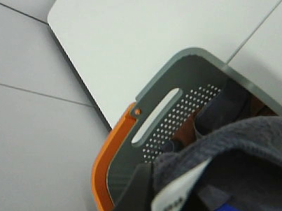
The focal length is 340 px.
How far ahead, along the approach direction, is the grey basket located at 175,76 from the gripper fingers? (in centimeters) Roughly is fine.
Estimated 34 cm.

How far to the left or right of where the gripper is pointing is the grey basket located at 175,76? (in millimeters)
Roughly 31 mm to the right.

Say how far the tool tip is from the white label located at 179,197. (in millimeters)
The fingertips are 31 mm from the white label located at 179,197.

